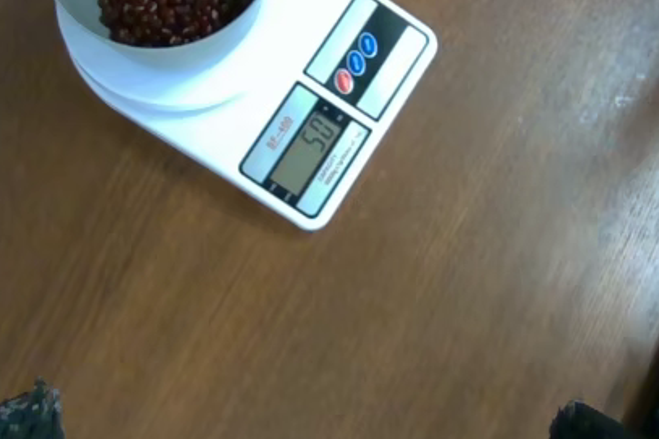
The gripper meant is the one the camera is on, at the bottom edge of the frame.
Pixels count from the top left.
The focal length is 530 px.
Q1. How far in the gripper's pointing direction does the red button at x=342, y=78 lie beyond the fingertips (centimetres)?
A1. roughly 26.8 centimetres

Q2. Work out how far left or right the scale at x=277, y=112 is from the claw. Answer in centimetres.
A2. left by 2.2 centimetres

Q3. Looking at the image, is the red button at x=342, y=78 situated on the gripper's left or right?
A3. right

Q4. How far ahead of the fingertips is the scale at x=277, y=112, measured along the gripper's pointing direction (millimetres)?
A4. roughly 251 millimetres

